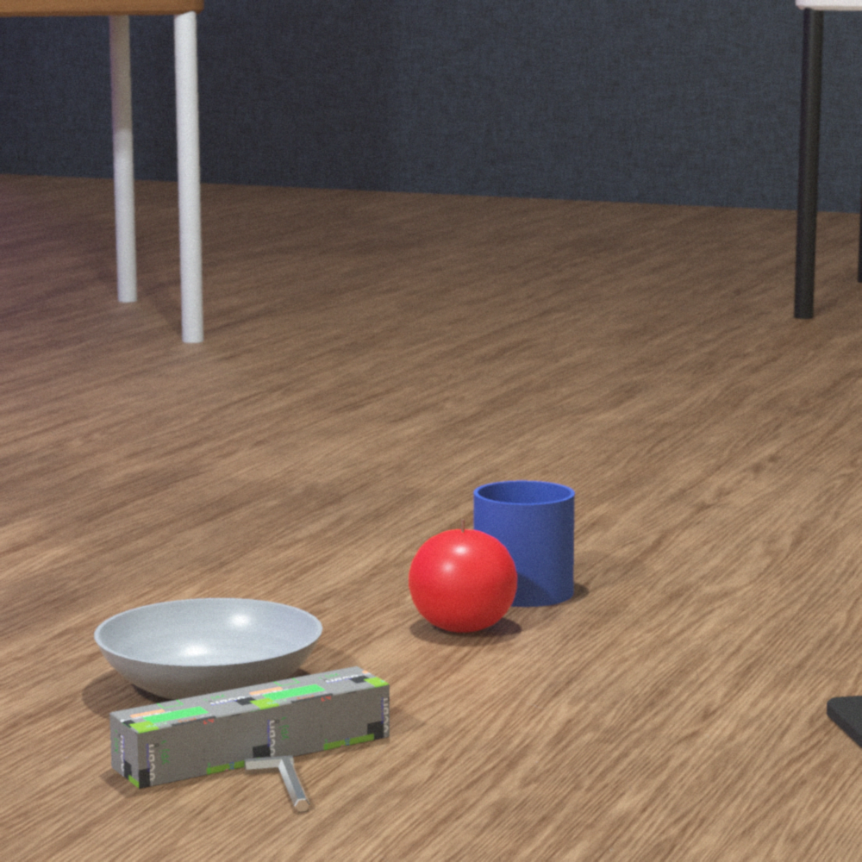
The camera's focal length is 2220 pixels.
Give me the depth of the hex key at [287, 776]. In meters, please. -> 1.38 meters.
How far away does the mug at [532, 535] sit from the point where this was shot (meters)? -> 1.75 meters.
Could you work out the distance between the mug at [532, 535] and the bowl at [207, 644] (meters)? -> 0.28 meters.
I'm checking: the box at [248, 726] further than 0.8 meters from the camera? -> Yes.
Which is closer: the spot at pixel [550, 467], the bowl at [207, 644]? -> The bowl at [207, 644].
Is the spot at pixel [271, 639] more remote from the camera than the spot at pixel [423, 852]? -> Yes.
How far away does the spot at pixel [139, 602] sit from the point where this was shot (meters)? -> 1.77 meters.
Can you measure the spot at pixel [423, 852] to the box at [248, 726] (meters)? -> 0.18 meters.
